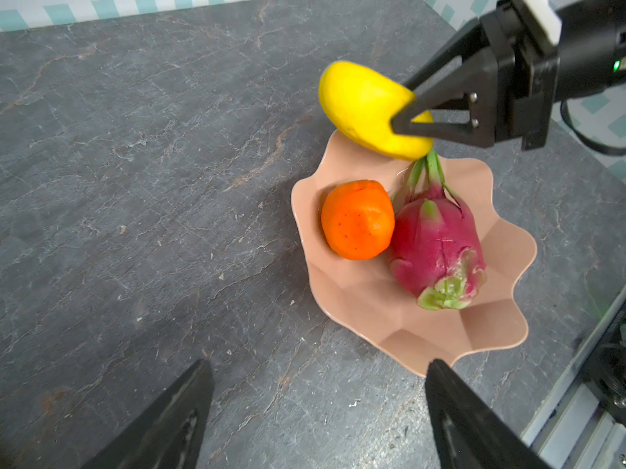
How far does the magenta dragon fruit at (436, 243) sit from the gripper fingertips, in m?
0.175m
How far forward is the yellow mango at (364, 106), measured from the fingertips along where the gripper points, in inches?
7.0in
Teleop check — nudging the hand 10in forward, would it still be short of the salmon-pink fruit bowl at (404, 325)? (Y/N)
N
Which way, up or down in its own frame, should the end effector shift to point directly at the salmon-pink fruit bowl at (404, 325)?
down
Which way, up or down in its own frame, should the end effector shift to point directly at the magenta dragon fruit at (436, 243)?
down
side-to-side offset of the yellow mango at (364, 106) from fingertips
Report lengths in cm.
right by 4.3cm
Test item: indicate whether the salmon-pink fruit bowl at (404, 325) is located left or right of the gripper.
right
